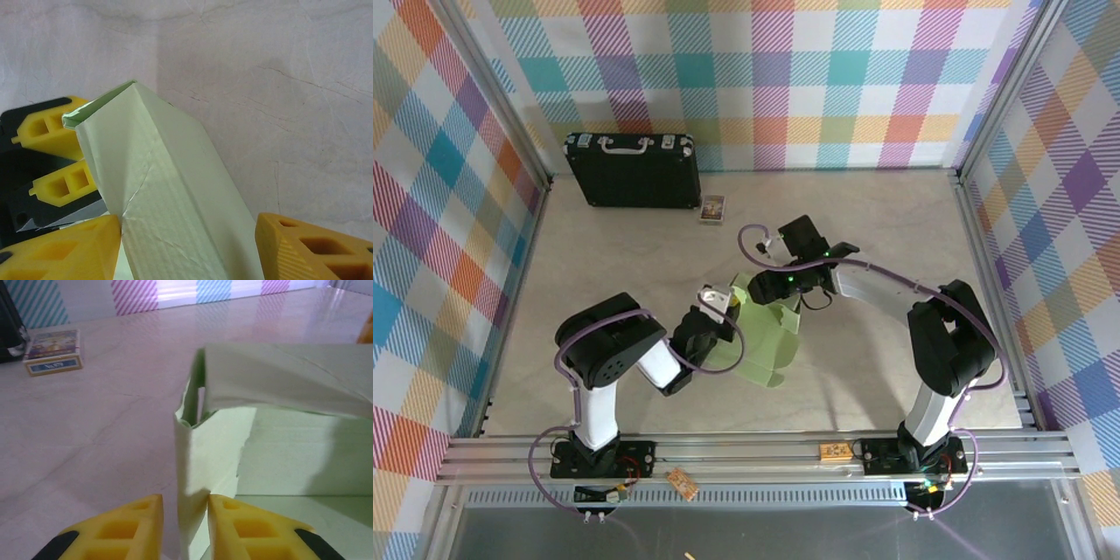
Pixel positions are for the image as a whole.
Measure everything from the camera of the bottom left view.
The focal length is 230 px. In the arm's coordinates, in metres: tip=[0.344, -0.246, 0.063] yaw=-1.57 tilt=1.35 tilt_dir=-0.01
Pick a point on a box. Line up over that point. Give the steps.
Box: at (291, 455)
Going straight down, the gripper lands at: (183, 554)
Gap right in the picture ≈ 0.056 m
Gap up in the picture ≈ 0.031 m
Picture right, in the arm's axes = (cos(yaw), sin(yaw)) = (cos(-1.57), sin(-1.57)) = (0.001, -1.000)
Picture up, in the arm's axes = (-sin(yaw), cos(yaw)) = (1.000, 0.001)
Move = gap right × picture right + gap up × picture up = 0.056 × (0.001, -1.000) + 0.031 × (1.000, 0.001) = (0.031, -0.056) m
New position = tip + move = (0.344, -0.246) + (0.031, -0.056) = (0.375, -0.302) m
Distance to move = √(0.031² + (-0.056)²) = 0.064 m
Lined up to begin with (within 0.02 m)? 0.064 ≥ 0.02, so no
